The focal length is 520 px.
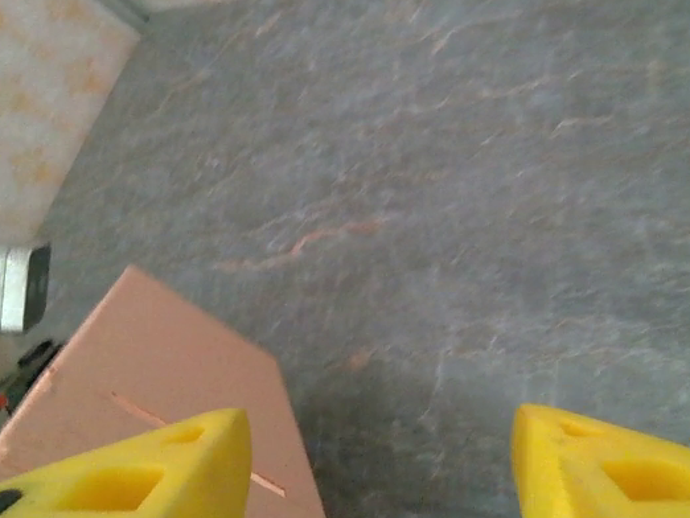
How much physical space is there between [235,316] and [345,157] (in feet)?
0.526

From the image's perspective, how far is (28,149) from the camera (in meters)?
0.696

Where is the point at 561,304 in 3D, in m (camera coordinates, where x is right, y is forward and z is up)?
(0.125, 0.293, -0.026)

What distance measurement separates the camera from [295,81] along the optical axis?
1.643ft

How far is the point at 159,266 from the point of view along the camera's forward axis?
520 millimetres

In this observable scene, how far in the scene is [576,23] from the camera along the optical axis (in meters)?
0.348

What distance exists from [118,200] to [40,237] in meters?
0.157

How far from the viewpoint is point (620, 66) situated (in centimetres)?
31.8

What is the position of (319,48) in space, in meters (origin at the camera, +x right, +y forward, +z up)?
(-0.025, 0.499, 0.207)

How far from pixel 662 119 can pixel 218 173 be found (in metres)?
0.387

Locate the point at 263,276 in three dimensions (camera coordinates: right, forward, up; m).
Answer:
(-0.067, 0.435, -0.014)

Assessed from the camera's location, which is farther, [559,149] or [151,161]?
[151,161]

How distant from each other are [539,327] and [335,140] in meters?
0.237

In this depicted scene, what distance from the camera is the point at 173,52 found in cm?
66.3

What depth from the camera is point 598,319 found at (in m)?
0.279

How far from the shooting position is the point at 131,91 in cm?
68.6

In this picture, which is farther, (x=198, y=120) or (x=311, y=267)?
(x=198, y=120)

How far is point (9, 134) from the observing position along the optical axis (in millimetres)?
676

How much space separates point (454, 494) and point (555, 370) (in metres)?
0.091

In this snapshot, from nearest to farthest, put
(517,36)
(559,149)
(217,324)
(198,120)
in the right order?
1. (217,324)
2. (559,149)
3. (517,36)
4. (198,120)

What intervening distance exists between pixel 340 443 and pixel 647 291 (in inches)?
8.22

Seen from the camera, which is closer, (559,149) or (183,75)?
(559,149)

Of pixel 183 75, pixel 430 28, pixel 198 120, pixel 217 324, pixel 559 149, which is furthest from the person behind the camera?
pixel 183 75
